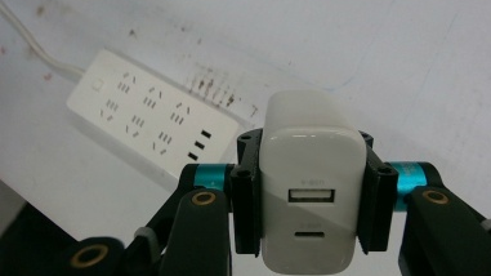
**Question:** For someone opposite the camera, to bring the white plug adapter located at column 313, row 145 closer to the power strip, should I say move it to your right or left?
a) right
b) left
**Answer:** a

**Question:** Suppose a sound pulse were emitted from the camera. Which would it hit sooner, the white plug adapter or the power strip?
a) the power strip
b) the white plug adapter
**Answer:** b

**Question:** Does moving the white plug adapter rightward, as the camera sees it, eat into the gap between it and the power strip?
a) yes
b) no
**Answer:** b

**Question:** If the white plug adapter and the power strip were slid sideways until both sat on one line of sight from the camera, which would block the view of the other, the white plug adapter or the power strip?
a) the white plug adapter
b) the power strip
**Answer:** a

